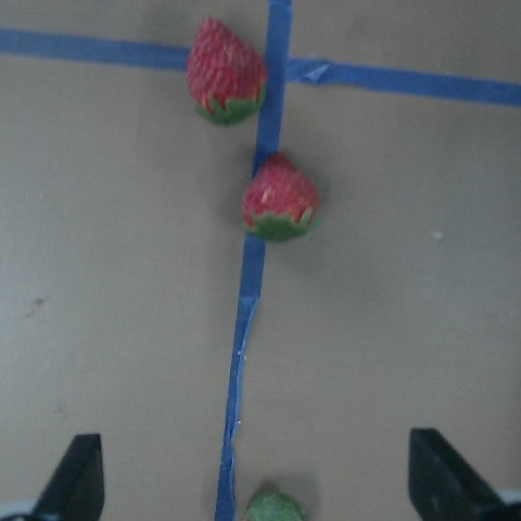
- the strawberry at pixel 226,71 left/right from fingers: 0.008 meters left
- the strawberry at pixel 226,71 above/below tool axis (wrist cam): 0.125 meters up
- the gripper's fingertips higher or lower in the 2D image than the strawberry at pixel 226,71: lower
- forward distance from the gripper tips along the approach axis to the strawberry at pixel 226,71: 0.037 meters
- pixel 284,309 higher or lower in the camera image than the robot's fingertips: higher
